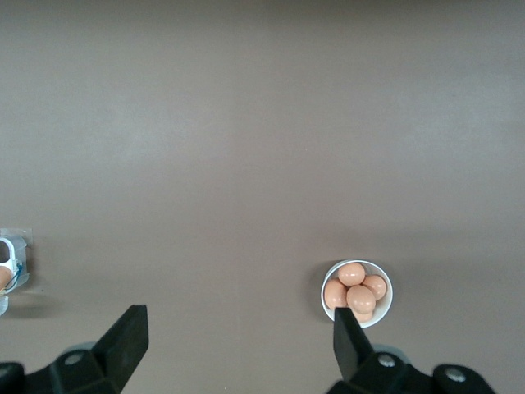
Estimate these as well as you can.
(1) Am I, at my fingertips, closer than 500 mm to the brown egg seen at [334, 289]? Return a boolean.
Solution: True
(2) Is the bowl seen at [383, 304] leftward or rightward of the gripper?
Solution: Right
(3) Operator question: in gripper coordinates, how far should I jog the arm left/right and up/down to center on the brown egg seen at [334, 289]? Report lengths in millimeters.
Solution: 130 mm to the right; 134 mm down
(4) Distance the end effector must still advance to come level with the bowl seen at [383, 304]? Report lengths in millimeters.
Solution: Roughly 347 mm
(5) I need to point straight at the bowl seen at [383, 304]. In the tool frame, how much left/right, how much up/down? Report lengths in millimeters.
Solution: 213 mm to the right; 159 mm down
